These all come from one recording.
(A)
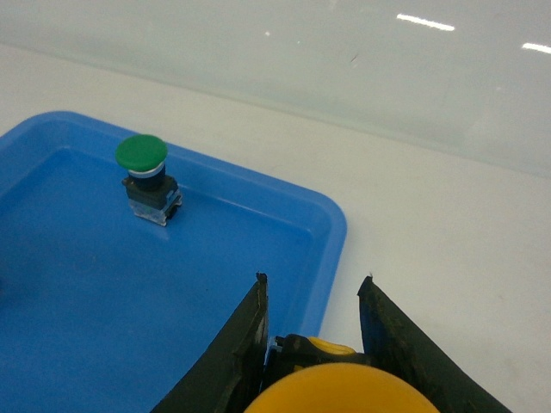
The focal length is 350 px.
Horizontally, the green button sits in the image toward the left.
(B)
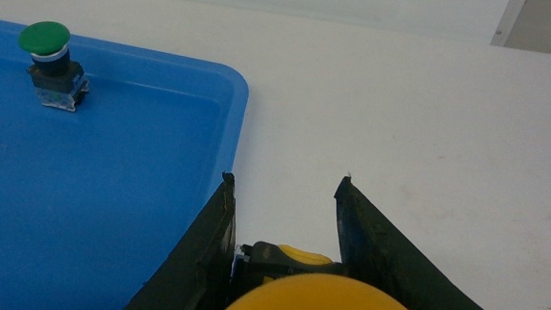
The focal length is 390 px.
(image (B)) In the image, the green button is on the left.
